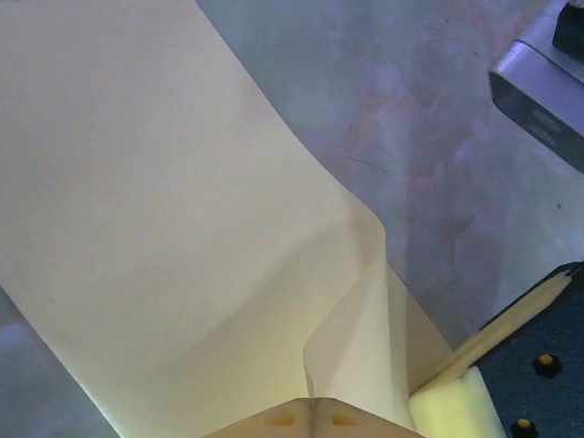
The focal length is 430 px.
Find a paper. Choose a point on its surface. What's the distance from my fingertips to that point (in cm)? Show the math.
Where the fingertips would meet: pixel (313, 395), depth ≈ 9.5 cm
Paper: pixel (167, 234), depth ≈ 12.0 cm
Ahead = object depth - fingertip depth = 12.0 - 9.5 = 2.5 cm
Right of the fingertips ≈ -4.1 cm
Down from the fingertips ≈ -3.7 cm
Distance = √(ahead² + right² + down²) = √(2.5² + (-4.1)² + (-3.7)²) = 6.1 cm
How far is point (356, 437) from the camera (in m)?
0.07
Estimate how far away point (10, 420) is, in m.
0.09
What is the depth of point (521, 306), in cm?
12.8
